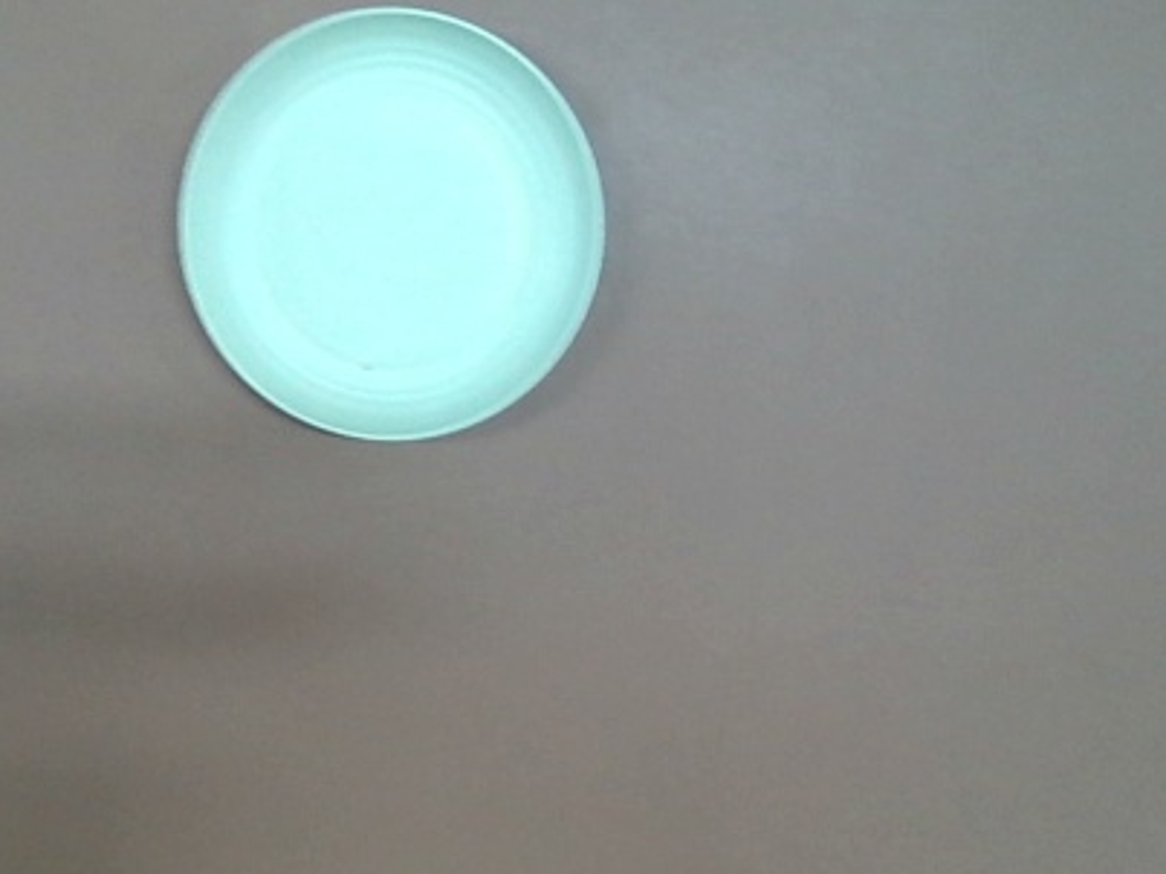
The green plate seen at column 392, row 221 — how wide is it in reality? Answer: 0.229 m
What distance is the green plate seen at column 392, row 221 from the camera at? Answer: 0.616 m
